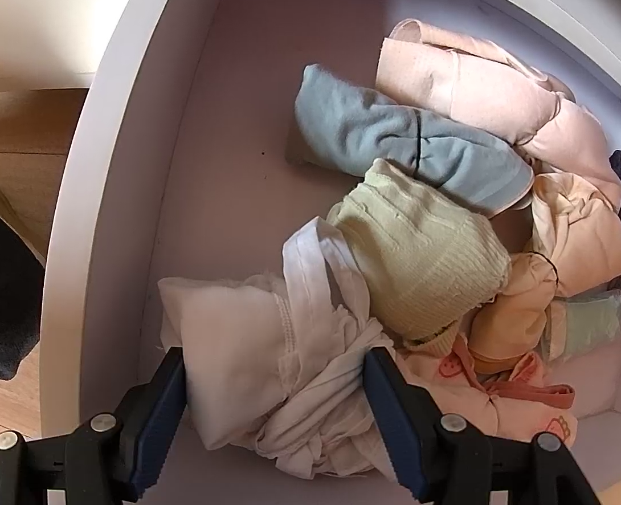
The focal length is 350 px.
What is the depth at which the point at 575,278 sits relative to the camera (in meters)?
0.183

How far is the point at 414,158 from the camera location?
157mm

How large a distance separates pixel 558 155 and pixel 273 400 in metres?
0.204

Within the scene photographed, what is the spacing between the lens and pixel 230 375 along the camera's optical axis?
0.329ft

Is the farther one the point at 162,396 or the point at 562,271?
the point at 562,271

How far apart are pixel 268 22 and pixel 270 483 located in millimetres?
275

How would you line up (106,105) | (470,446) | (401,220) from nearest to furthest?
(470,446), (106,105), (401,220)

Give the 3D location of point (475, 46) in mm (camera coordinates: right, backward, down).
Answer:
(90, -147, -108)

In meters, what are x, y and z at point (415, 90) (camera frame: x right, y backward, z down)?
(0.055, -0.161, -0.082)

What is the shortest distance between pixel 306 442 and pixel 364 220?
0.300ft

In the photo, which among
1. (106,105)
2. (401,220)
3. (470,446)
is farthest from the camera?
(401,220)

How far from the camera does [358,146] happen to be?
157 millimetres

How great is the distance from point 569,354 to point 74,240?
299 millimetres

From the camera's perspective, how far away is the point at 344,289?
0.120 meters

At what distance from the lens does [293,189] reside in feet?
0.587

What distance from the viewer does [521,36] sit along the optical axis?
231 mm

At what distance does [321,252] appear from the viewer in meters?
0.118

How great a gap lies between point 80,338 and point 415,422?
0.105 metres

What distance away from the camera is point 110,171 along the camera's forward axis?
0.102 m

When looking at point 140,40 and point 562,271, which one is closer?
point 140,40

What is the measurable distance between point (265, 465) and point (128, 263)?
0.128 metres

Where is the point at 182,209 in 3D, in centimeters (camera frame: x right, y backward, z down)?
(-6.5, -16.9, -2.2)

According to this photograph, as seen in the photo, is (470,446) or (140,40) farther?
(140,40)
